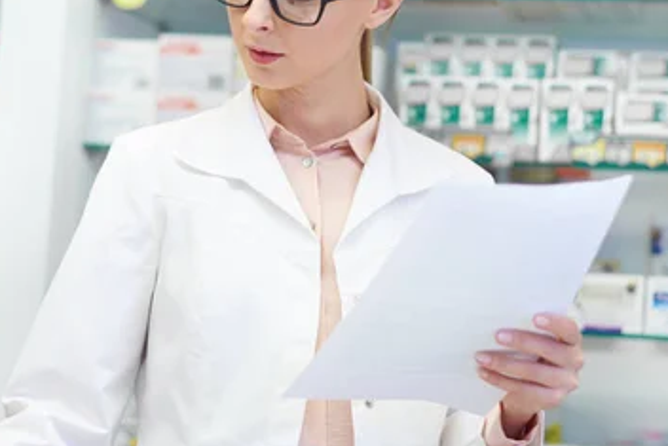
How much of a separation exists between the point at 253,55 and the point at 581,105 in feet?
5.18

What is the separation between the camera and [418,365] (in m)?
1.56

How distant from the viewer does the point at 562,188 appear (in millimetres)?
1444

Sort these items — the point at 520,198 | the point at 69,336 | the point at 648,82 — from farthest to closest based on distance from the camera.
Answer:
the point at 648,82, the point at 69,336, the point at 520,198

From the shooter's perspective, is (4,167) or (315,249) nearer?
(315,249)

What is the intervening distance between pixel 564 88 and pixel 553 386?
5.60 feet

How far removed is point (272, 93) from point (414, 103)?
1382 mm

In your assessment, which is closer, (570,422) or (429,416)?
(429,416)

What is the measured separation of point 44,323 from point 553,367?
0.66m

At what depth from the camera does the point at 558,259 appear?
1499mm

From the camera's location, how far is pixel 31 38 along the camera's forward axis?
135 inches

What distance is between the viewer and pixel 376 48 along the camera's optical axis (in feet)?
11.0

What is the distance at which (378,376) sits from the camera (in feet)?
5.05

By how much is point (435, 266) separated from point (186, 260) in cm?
52

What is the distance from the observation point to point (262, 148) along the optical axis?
6.25ft

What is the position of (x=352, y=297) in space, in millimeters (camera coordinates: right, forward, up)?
(25, 1851, -101)

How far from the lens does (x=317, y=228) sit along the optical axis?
74.4 inches

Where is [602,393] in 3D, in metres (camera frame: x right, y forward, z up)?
(0.70, 3.57, -0.45)

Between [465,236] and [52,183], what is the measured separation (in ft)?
7.14

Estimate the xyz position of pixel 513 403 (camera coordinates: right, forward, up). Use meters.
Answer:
(0.23, 1.78, -0.24)

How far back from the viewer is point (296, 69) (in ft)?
6.08

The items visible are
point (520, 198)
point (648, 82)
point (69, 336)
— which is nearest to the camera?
point (520, 198)

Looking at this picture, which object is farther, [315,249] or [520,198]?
[315,249]
